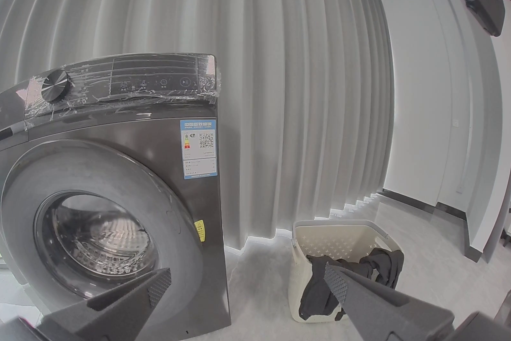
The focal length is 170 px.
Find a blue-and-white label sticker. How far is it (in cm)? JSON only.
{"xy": [200, 148], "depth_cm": 30.3}
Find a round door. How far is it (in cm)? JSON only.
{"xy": [96, 241], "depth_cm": 34.6}
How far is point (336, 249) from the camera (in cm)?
66.2
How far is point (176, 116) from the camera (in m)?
0.268
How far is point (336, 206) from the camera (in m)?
1.390
